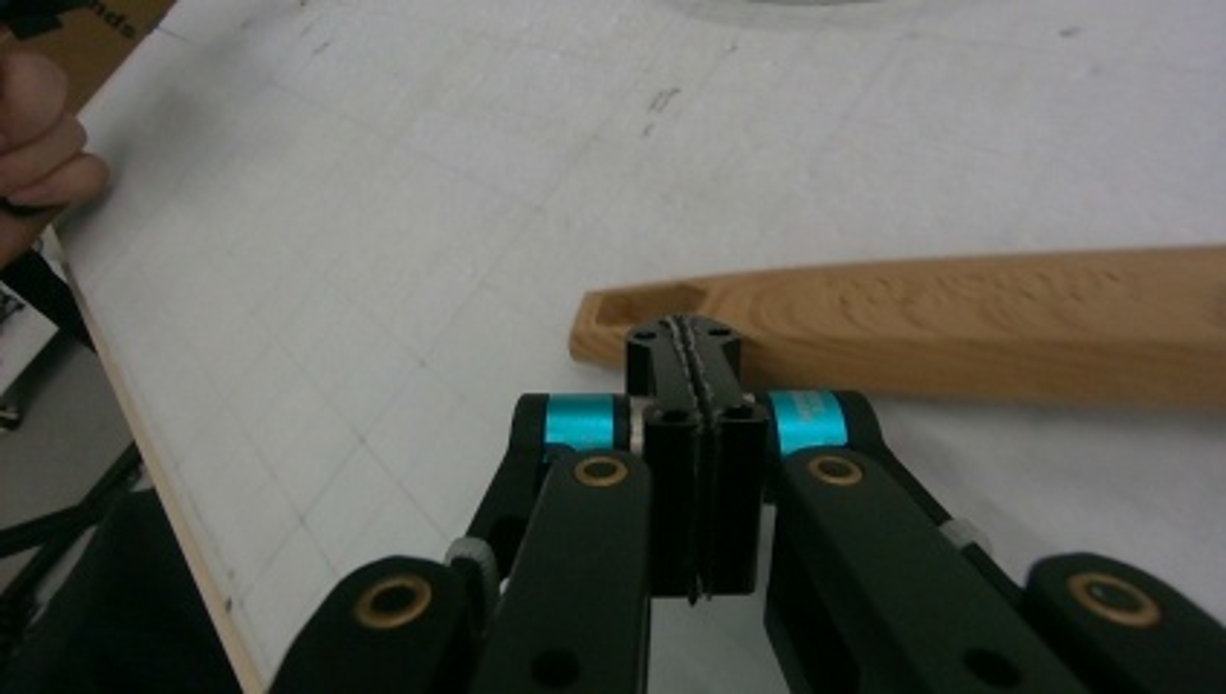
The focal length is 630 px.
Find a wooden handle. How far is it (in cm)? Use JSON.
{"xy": [1056, 325], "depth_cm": 8.4}
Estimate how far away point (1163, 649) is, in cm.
4.6
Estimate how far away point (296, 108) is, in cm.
25.2
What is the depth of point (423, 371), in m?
0.154
